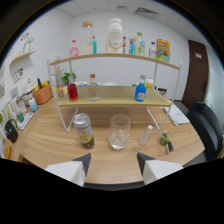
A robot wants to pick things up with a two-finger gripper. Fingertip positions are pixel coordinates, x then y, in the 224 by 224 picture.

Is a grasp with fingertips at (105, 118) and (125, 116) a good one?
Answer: No

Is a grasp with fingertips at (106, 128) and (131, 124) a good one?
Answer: Yes

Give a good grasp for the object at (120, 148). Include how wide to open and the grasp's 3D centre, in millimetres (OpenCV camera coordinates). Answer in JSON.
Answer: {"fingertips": [[107, 125], [132, 128]], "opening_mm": 82, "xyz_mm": [26, 48, 284]}

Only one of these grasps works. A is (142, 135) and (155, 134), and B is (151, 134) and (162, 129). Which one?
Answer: A

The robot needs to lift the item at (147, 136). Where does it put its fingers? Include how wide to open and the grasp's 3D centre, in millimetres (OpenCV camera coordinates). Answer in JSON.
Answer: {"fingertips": [[140, 132], [154, 134]], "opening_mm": 60, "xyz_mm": [136, 80, 308]}

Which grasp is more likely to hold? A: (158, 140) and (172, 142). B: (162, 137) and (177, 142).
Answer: A

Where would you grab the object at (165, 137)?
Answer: [[157, 139], [172, 141]]

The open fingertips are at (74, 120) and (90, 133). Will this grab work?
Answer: Yes

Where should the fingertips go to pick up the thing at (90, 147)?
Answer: [[72, 128], [93, 122]]

